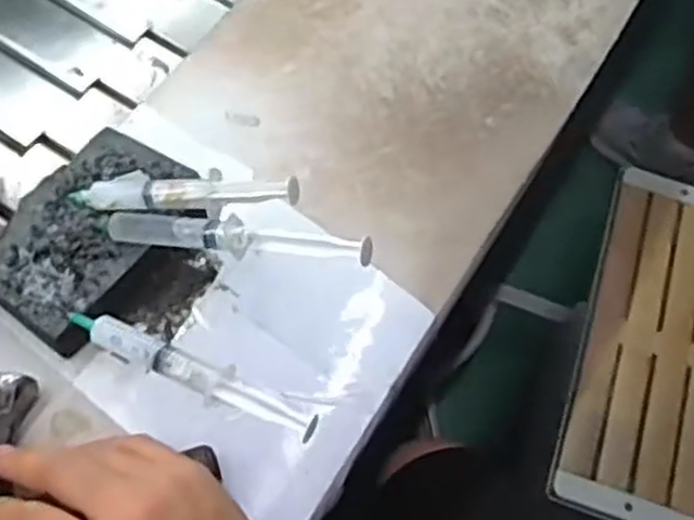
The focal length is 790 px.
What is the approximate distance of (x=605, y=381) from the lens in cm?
78.7

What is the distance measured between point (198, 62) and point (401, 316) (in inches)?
9.36

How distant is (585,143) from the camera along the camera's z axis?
145.7 centimetres

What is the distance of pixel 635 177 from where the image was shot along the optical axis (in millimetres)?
899

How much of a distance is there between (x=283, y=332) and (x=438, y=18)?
0.900 feet

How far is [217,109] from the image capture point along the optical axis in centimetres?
54.6

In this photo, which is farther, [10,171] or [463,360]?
[463,360]

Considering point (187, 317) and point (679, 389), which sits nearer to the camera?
point (187, 317)

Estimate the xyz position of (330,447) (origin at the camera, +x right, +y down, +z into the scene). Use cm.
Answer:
(-1.0, 11.0, 46.1)

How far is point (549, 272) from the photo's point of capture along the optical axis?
54.99 inches

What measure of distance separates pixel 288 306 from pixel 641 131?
1.094 meters

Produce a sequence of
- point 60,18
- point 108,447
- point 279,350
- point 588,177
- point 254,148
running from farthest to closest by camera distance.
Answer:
point 588,177 → point 60,18 → point 254,148 → point 279,350 → point 108,447

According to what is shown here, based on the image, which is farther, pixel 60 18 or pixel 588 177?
pixel 588 177

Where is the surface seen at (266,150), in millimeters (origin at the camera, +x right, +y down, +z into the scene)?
(-55, -75, 536)

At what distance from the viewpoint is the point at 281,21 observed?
58.4 centimetres

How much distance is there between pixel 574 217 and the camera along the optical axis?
1.426 metres

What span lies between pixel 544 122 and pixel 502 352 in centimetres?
71.3

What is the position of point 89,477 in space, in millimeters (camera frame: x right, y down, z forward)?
(-123, 104, 372)

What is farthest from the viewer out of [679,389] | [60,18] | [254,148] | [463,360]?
[463,360]

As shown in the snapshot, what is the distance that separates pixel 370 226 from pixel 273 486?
178 millimetres

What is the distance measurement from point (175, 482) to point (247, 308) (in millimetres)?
130

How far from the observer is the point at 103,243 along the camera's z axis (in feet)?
1.508

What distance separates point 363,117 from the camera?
55.4 centimetres
